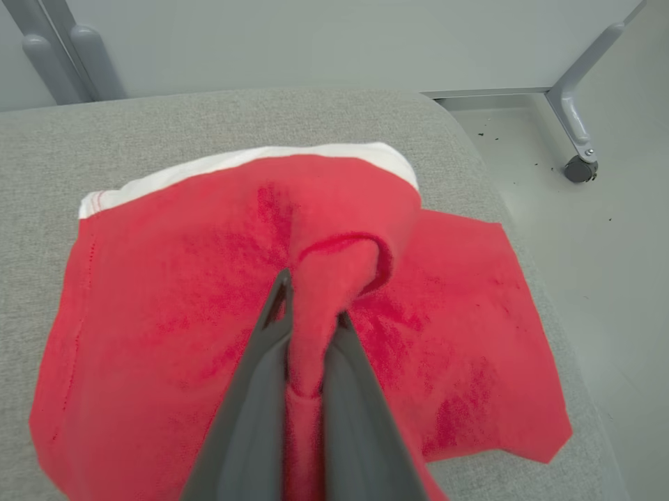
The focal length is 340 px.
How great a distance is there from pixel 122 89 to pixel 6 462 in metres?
0.570

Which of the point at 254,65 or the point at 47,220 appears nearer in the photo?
the point at 47,220

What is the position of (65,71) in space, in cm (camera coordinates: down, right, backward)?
(-27.7, -41.0, -46.8)

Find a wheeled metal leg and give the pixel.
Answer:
(575, 131)

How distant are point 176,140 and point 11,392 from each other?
0.196 meters

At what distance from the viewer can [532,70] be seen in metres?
0.746

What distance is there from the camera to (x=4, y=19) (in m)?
0.382

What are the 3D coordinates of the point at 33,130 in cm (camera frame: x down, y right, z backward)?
(-9.5, -23.6, -23.8)

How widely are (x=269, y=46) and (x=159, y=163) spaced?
1.317 feet

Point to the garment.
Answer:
(179, 293)

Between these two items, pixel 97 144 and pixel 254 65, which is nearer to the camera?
pixel 97 144

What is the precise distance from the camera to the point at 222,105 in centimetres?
29.0

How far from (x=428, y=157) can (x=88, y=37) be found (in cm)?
50.6

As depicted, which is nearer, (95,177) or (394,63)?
(95,177)

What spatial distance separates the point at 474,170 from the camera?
0.306 m

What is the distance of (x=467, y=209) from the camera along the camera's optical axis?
27.9cm

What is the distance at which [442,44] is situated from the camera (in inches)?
24.75

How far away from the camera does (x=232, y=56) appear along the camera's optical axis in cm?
53.8

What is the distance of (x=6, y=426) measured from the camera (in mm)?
153
